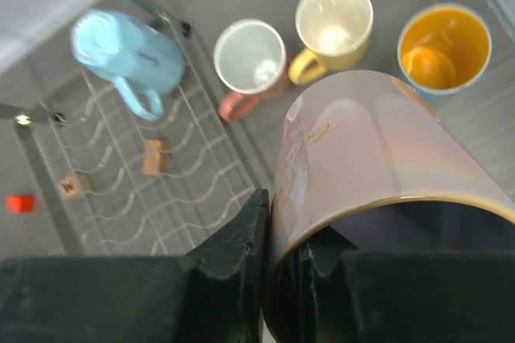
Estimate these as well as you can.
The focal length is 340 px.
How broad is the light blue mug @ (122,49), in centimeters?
approximately 8.0 centimeters
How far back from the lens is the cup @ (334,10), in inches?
approximately 15.0 inches
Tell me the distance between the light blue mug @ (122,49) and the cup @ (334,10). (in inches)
approximately 9.2 inches
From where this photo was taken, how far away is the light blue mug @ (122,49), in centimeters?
approximately 35.3 centimeters
